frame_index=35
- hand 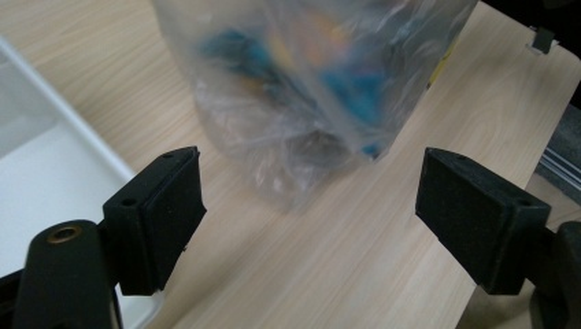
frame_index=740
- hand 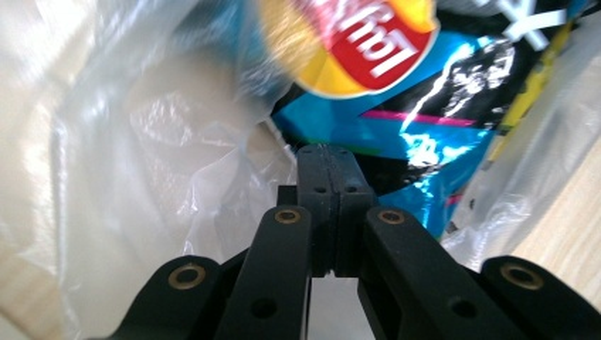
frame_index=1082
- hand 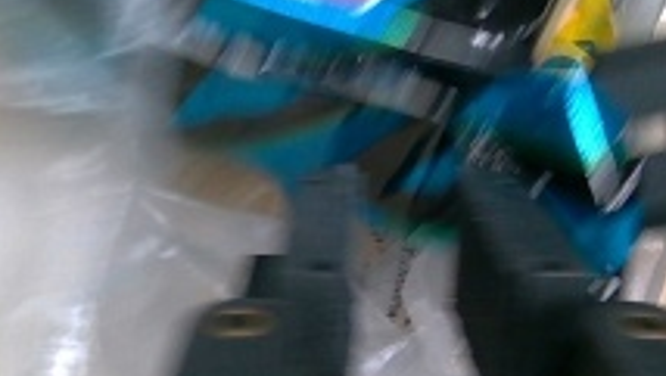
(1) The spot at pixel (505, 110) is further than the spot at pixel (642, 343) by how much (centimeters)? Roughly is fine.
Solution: 3 cm
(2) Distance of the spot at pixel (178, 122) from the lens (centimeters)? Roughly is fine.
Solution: 16 cm
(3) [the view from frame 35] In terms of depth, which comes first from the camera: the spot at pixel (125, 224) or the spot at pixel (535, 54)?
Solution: the spot at pixel (125, 224)
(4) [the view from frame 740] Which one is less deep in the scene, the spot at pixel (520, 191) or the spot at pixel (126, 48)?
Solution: the spot at pixel (126, 48)
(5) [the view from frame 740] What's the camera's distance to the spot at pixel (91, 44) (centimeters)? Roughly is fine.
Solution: 15 cm
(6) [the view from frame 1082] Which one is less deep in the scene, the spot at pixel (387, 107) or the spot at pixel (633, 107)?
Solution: the spot at pixel (633, 107)
